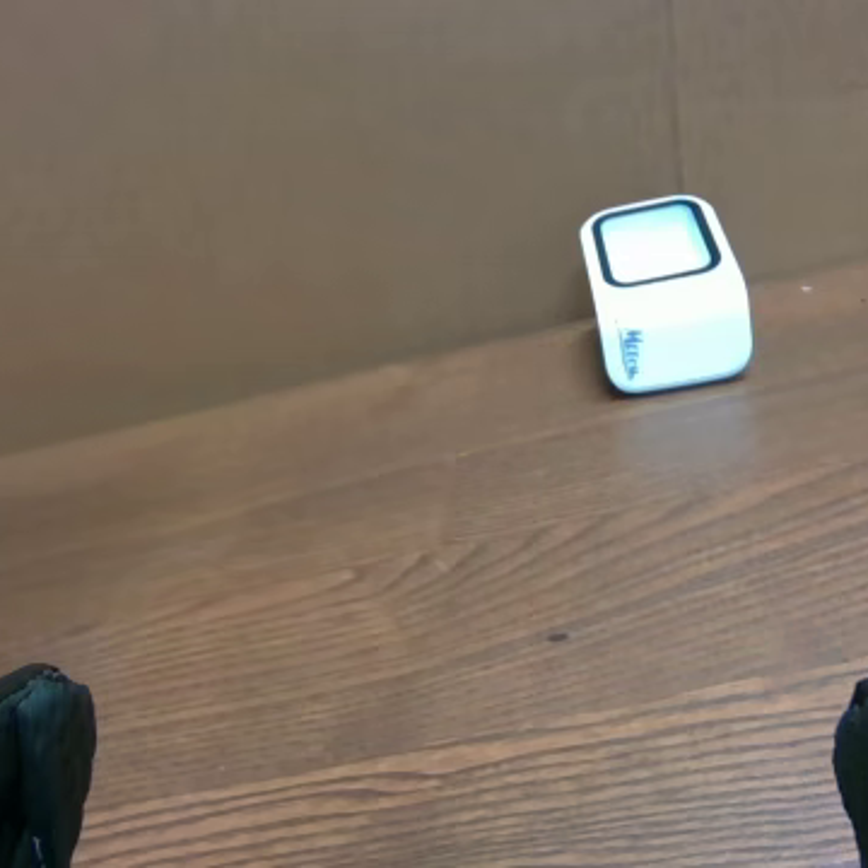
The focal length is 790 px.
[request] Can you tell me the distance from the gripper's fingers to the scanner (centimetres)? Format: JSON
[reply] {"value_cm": 41.3}
